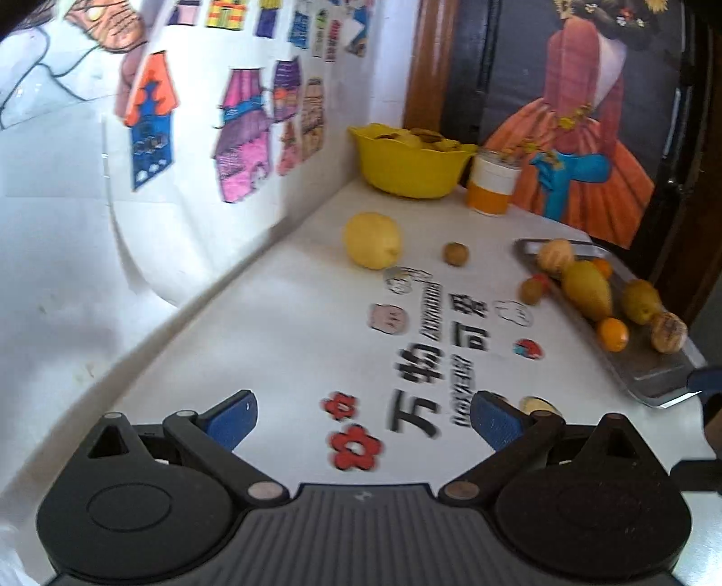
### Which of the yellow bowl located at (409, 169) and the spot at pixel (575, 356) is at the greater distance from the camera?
the yellow bowl located at (409, 169)

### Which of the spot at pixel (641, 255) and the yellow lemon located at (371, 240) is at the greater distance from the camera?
the spot at pixel (641, 255)

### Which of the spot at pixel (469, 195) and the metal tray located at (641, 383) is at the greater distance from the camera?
the spot at pixel (469, 195)

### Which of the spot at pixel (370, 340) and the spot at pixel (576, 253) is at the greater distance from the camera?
the spot at pixel (576, 253)

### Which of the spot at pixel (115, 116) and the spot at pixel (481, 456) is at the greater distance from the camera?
the spot at pixel (481, 456)

